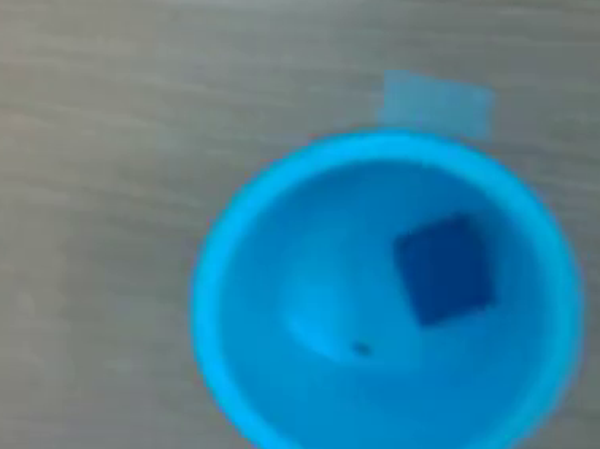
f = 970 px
From the lens, pixel column 191, row 24 is about 30.8 cm away.
In the real scene, pixel column 426, row 140 and pixel column 191, row 24 are separated by 10.6 cm, point to point.
Measured from the camera, pixel column 505, row 448 is 25.4 cm away.
In the real scene, pixel column 505, row 448 and pixel column 499, row 260 are separated by 6.2 cm, point to point.
Pixel column 426, row 140 lies at roughly 23.5 cm from the camera.
The z-distance from the camera to pixel column 113, row 38 is 31.2 cm.
In the real scene, pixel column 105, row 119 and pixel column 113, row 38 are separated by 2.6 cm, point to point.
Looking through the camera, pixel column 499, row 260 is about 29.2 cm away.
